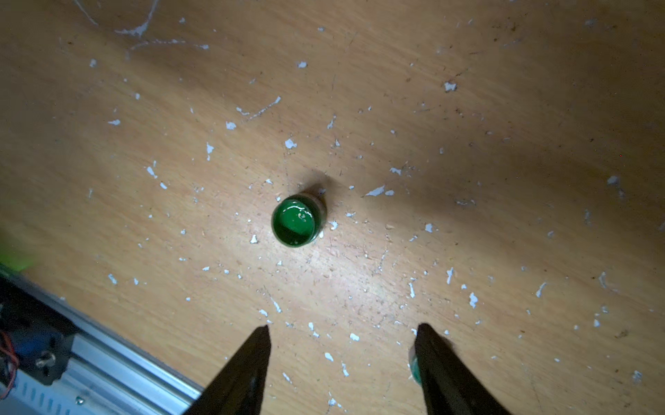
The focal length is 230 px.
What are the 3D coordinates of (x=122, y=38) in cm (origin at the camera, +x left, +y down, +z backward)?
(16.9, -12.2, -18.3)

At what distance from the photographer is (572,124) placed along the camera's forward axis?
14.8 centimetres

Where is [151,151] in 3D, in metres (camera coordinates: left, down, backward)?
(0.154, -0.042, -0.193)

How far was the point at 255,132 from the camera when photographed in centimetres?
17.8

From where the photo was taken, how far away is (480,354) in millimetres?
179

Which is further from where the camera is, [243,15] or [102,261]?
[102,261]

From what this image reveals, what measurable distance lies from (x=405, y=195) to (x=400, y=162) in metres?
0.023

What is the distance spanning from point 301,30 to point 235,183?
11.6 centimetres

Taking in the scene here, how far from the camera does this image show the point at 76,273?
224 millimetres

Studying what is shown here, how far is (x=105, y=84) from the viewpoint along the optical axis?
19.1 centimetres

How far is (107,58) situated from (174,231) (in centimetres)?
14.0

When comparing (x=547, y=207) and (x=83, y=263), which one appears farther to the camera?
(x=83, y=263)

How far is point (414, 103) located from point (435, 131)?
23 mm

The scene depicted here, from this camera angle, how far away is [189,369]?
0.731 feet

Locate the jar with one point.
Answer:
(413,366)

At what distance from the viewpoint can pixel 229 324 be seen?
20.8 cm

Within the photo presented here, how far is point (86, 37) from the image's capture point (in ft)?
0.613

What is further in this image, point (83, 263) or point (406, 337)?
point (83, 263)
